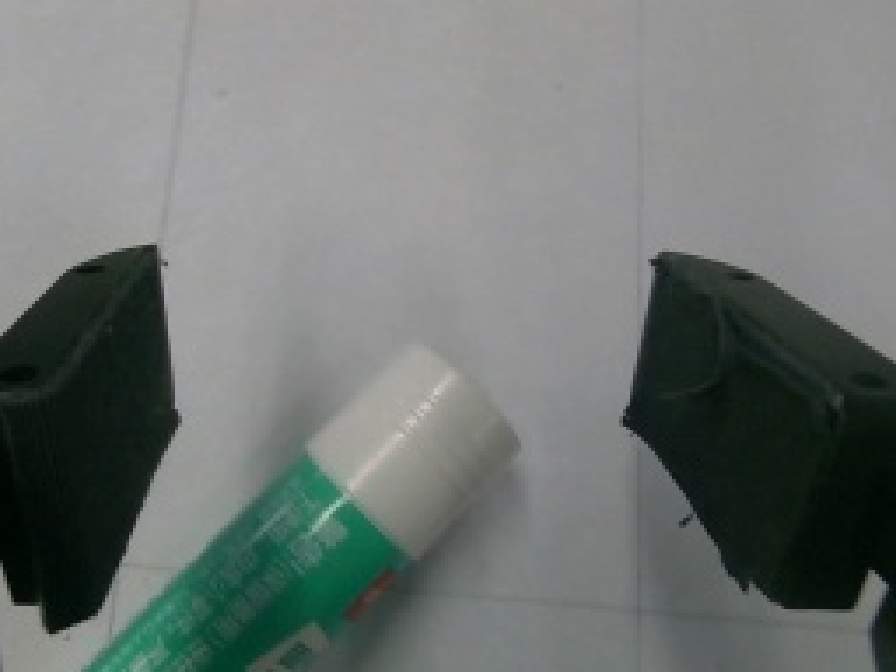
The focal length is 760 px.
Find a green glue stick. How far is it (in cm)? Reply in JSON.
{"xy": [306, 558], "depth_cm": 11.3}
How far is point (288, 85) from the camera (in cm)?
15.9
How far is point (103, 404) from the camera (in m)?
0.087
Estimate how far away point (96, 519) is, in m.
0.086
